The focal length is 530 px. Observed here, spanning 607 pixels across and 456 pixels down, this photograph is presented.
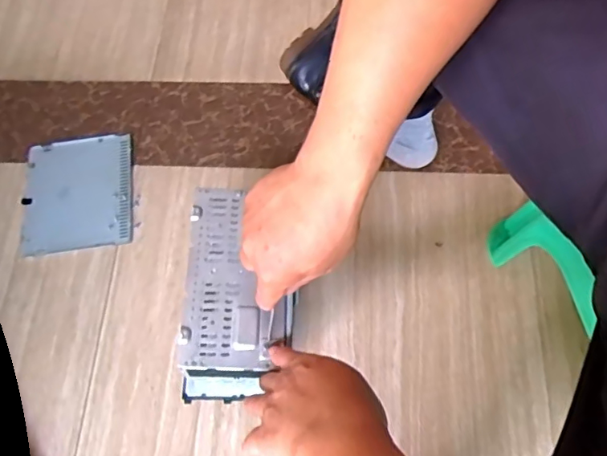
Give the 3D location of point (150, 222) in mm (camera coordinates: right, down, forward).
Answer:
(-216, -7, 743)

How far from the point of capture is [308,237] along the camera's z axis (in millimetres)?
373

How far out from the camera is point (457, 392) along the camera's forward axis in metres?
0.644

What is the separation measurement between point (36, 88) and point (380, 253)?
2.008 ft

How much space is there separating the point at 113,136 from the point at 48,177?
114mm

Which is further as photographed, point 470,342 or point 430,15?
point 470,342

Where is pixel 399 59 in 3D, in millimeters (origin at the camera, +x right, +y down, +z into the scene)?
(59, -103, 321)

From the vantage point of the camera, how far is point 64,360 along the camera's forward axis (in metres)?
0.683

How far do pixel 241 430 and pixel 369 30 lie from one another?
19.75 inches

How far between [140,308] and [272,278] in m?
0.379

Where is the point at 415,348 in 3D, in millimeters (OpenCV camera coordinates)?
(142, 152, 667)

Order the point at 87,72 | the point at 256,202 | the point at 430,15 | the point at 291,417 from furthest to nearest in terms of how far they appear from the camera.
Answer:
the point at 87,72, the point at 256,202, the point at 291,417, the point at 430,15

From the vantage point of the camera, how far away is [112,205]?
0.762 meters

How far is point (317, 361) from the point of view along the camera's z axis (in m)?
0.392

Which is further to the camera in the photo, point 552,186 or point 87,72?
point 87,72

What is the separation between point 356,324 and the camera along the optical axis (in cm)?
68.3

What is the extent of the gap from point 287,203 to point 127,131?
0.524 meters

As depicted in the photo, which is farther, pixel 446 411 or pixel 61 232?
pixel 61 232

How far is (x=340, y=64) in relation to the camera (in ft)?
1.104

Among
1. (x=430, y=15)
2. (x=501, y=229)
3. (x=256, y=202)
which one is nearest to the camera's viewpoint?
(x=430, y=15)

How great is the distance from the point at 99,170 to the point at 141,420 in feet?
1.198

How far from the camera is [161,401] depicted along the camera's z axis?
2.153 ft

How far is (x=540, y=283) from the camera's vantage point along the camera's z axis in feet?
2.257
